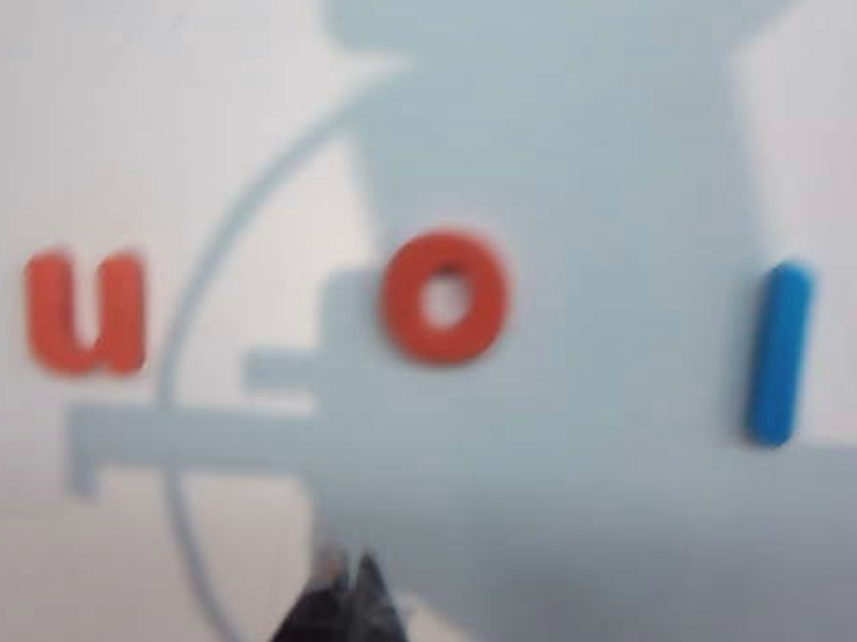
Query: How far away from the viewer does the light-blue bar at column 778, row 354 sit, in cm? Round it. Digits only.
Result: 15
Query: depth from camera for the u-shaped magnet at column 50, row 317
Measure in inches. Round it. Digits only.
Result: 7
